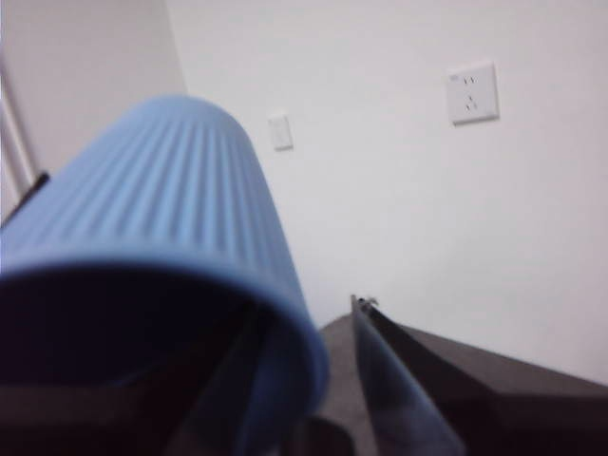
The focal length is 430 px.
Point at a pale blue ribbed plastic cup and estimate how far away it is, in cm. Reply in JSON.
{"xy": [153, 237], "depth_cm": 7.7}
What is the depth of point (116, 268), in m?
0.136
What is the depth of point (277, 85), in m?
1.008
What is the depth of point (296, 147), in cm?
104.5
